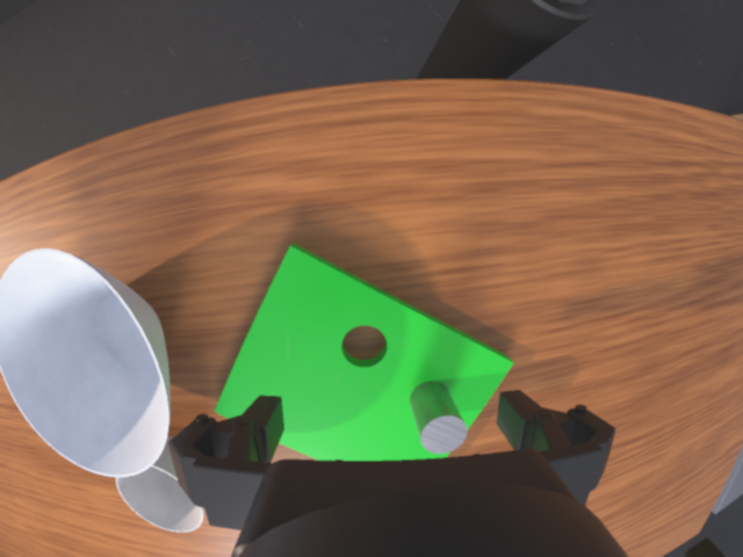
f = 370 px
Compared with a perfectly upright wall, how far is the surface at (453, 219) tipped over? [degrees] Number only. 90
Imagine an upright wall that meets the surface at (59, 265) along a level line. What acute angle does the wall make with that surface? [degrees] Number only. 27
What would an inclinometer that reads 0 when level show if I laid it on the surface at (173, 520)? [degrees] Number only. 79
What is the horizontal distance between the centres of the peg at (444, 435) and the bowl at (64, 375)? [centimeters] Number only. 21.4
